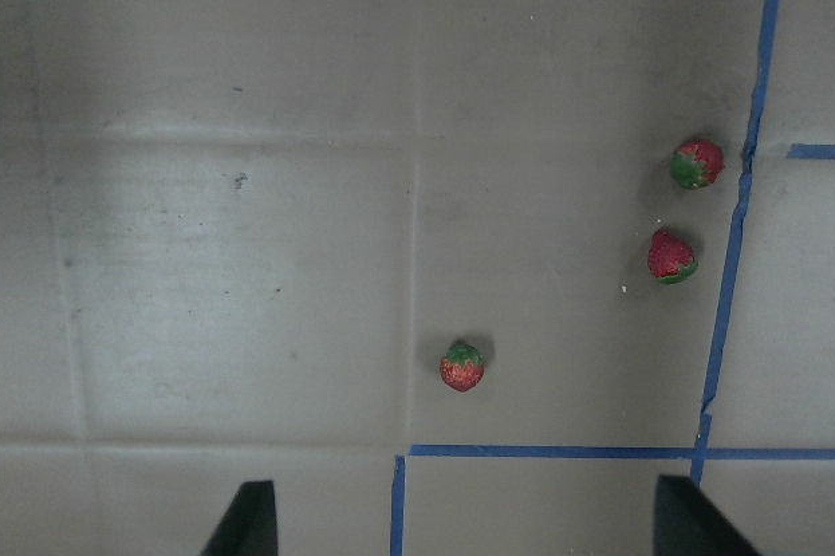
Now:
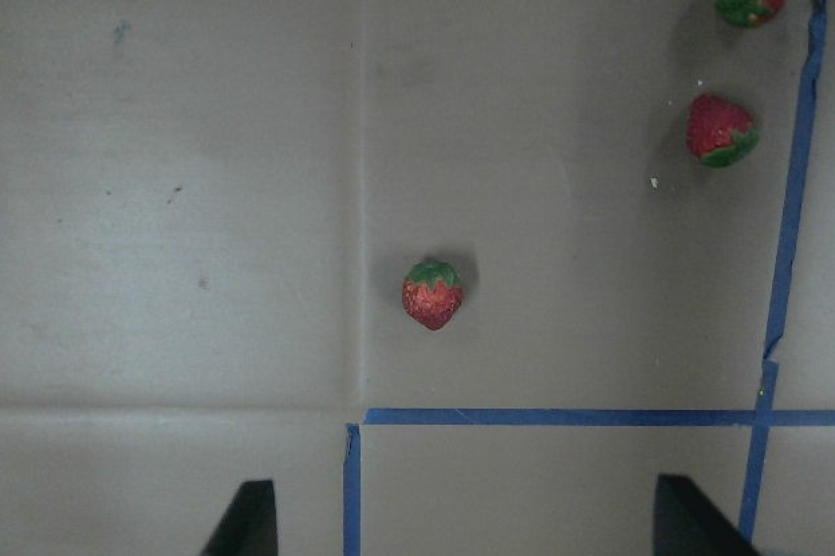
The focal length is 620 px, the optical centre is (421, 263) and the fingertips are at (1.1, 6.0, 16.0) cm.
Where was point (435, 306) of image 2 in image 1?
[465, 380]
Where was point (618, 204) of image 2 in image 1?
[597, 303]
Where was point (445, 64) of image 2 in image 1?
[475, 206]
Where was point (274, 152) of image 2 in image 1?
[349, 265]
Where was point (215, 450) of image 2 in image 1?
[297, 473]
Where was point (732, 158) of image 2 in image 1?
[678, 280]
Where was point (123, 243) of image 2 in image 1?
[236, 327]
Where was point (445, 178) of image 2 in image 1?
[473, 285]
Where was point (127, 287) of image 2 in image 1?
[237, 358]
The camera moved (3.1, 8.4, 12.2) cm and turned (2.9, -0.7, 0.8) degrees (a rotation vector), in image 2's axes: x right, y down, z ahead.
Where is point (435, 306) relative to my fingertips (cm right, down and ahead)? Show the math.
Same point in image 1: (465, 380)
Lens distortion: small
Corrected for the turn = (465, 380) rotated by (-2.9, 0.7, -0.8) degrees = (475, 412)
Parallax in y = 412 - 306 = 106 px
Pixels from centre = 412 - 263 = 149 px
Depth = (focal length · move down - pixels from centre · move ahead) / parallax = (620 · 8.4 - 149 · 12.2) / 106 = (5208 - 1817.8) / 106 = 3390.2 / 106 = 32.0 cm
Right of the camera = (x - centre x) · depth / focal length = (435 - 421) · 32.0 / 620 = 0.7 cm
Down from the camera = (y - centre y) · depth / focal length = (306 - 263) · 32.0 / 620 = 2.2 cm
From the fingertips = (right, down, depth) - fingertips = (0.7, 2.2, 32.0) - (1.1, 6.0, 16.0) = (-0.4, -3.8, 16.0) cm
Between the fingers? no
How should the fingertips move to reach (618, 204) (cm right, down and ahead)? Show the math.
Same point in image 1: (597, 303)
Lens distortion: small
Corrected for the turn = (597, 303) rotated by (-2.9, 0.7, -0.8) degrees = (607, 332)
Parallax in y = 332 - 204 = 128 px
Pixels from centre = 332 - 263 = 69 px
Depth = (focal length · move down - pixels from centre · move ahead) / parallax = (620 · 8.4 - 69 · 12.2) / 128 = (5208 - 841.8) / 128 = 4366.2 / 128 = 34.1 cm
Right of the camera = (x - centre x) · depth / focal length = (618 - 421) · 34.1 / 620 = 10.8 cm
Down from the camera = (y - centre y) · depth / focal length = (204 - 263) · 34.1 / 620 = -3.2 cm
From the fingertips = (right, down, depth) - fingertips = (10.8, -3.2, 34.1) - (1.1, 6.0, 16.0) = (9.7, -9.2, 18.1) cm
Between the fingers? no
